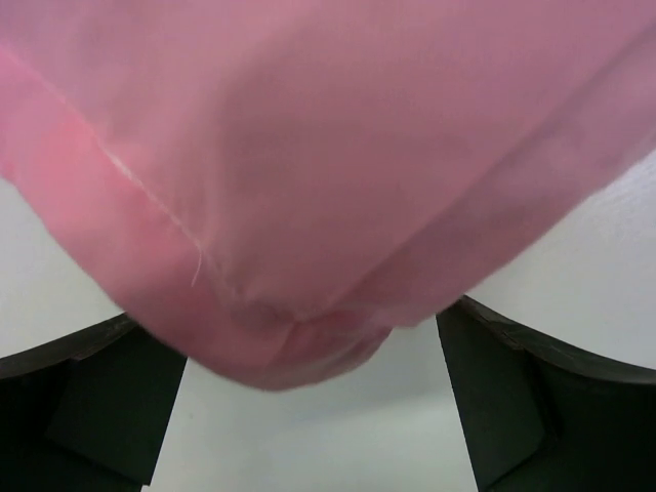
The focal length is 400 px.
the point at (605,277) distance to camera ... 148 mm
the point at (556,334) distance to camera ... 162 mm
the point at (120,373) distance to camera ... 98 mm
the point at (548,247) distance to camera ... 148 mm
